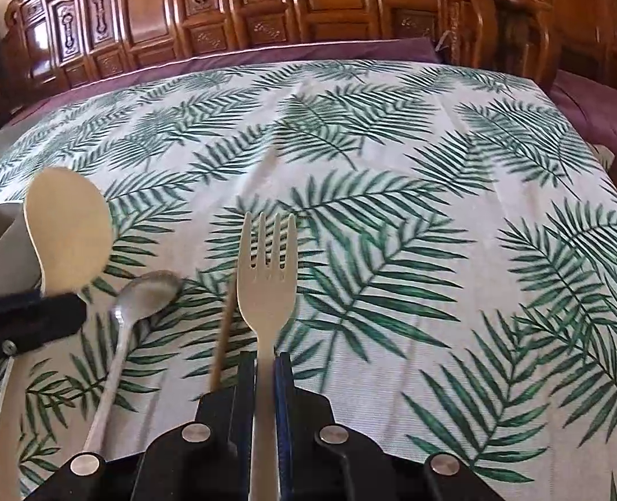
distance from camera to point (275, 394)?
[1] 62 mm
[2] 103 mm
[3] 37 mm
[2]
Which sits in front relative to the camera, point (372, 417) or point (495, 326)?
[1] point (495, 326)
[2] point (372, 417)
[2]
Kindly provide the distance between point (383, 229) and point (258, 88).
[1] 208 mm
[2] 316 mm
[2]
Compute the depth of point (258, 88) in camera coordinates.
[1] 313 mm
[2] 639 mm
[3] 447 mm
[3]
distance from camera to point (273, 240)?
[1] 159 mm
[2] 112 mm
[1]
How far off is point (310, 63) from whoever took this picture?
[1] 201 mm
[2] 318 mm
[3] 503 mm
[3]
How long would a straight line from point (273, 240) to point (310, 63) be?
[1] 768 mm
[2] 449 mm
[2]
